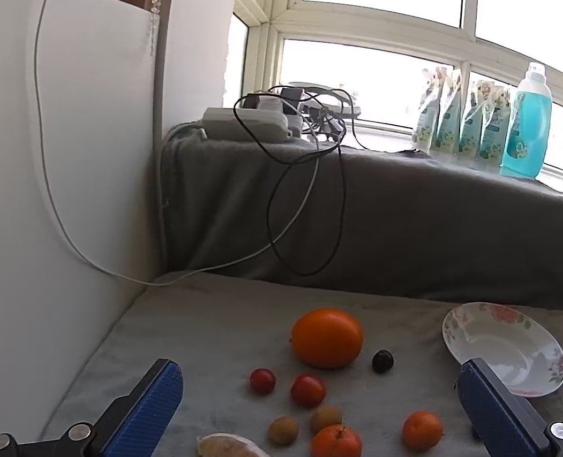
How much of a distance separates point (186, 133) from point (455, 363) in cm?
47.9

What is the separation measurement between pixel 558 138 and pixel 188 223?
1494 millimetres

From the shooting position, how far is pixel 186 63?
48.2cm

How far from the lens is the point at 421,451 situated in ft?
0.720

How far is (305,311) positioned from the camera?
1.372 feet

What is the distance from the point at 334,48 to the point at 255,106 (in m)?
0.792

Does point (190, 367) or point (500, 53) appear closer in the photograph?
point (190, 367)

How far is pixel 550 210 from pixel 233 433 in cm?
53.9

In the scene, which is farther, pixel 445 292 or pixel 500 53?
pixel 500 53

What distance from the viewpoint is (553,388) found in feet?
0.762

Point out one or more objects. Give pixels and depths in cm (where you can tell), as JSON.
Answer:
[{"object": "white power strip", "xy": [247, 120], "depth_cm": 44.8}, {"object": "white wall panel", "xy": [6, 178]}]

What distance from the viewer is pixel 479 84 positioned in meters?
0.697

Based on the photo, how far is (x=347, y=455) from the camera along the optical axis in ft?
0.670

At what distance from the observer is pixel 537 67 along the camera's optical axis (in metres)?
0.594

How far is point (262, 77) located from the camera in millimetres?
1076

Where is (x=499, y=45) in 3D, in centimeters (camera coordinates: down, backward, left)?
(-75.1, -92.5, -80.3)

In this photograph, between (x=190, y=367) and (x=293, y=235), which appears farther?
(x=293, y=235)

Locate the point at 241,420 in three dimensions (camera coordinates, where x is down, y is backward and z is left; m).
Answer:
(0.169, -0.258, 0.040)
